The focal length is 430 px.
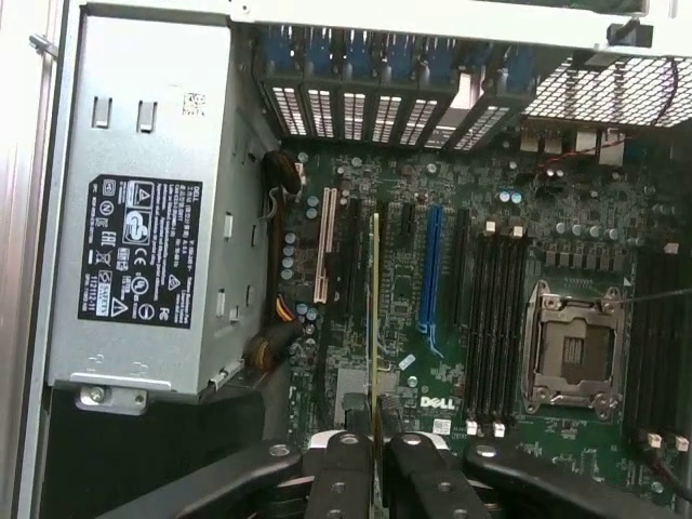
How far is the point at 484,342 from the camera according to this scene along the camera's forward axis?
324 millimetres

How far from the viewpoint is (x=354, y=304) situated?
328 mm

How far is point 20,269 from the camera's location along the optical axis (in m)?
0.349

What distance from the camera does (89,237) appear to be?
0.185m

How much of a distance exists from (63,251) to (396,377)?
236 millimetres

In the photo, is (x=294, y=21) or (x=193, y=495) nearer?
(x=193, y=495)

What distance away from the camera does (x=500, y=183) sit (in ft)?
1.082

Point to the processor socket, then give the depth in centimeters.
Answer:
(572, 351), 32.4 centimeters

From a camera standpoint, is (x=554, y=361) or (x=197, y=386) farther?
(x=554, y=361)

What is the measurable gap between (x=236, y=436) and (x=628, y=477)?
0.310m

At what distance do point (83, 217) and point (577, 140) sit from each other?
0.312m

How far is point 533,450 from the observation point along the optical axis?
32.6cm

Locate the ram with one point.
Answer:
(376, 313)

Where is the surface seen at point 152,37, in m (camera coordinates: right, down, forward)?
(-0.084, -0.100, 0.185)

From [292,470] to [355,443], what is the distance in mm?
19

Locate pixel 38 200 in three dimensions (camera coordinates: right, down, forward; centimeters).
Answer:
(-25.3, -5.3, 34.7)

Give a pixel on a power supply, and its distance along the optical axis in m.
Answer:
(151, 238), 0.185 m

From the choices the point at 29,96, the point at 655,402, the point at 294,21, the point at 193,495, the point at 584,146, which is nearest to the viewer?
the point at 193,495

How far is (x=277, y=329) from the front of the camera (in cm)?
26.5

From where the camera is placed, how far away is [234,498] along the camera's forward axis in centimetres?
8.6
